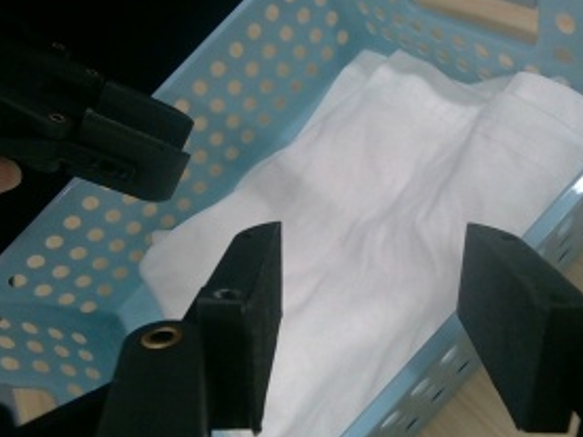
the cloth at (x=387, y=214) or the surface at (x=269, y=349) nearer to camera The surface at (x=269, y=349), I think.
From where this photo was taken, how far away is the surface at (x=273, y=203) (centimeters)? That's 26.9 cm.
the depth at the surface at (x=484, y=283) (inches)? Maybe 3.5 in.
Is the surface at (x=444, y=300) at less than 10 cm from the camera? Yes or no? no
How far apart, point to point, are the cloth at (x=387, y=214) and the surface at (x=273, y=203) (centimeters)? 7.3 cm
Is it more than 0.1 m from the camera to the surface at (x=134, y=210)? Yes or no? yes
